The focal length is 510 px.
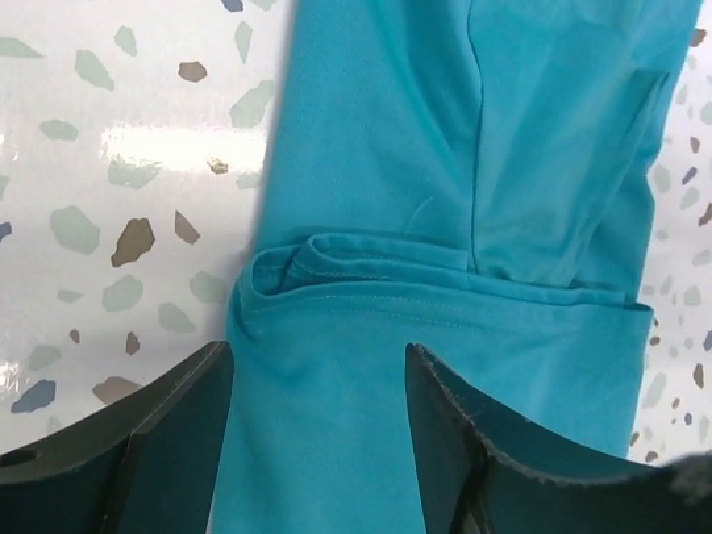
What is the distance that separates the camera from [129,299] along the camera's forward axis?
7.52 inches

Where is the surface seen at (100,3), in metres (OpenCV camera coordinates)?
(-0.090, -0.093, 0.177)

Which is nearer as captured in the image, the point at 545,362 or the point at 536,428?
the point at 536,428

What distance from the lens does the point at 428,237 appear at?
23.7 centimetres

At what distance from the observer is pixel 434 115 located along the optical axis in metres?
0.235

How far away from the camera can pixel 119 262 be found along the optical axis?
0.188m

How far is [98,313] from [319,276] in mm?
85

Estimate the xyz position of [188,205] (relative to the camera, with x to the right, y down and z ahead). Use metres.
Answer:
(-0.065, -0.024, 0.197)

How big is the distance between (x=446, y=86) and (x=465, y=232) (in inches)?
2.63

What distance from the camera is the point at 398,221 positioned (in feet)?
0.760

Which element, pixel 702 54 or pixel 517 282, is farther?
pixel 702 54

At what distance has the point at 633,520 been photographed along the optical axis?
0.041m

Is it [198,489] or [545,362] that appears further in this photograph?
[545,362]

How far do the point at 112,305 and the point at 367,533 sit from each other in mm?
152

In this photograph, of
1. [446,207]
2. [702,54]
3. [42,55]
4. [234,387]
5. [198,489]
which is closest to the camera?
[198,489]

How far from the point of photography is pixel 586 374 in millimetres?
283

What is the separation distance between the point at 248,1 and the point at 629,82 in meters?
0.209

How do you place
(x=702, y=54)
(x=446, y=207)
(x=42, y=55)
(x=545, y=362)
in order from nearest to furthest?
(x=42, y=55), (x=446, y=207), (x=545, y=362), (x=702, y=54)

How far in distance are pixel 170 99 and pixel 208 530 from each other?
0.171 meters

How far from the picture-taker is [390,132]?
8.90 inches

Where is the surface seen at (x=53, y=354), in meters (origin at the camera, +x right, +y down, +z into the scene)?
(-0.109, 0.032, 0.181)

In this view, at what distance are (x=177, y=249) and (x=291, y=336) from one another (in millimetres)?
57

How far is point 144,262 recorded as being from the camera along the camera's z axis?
192mm
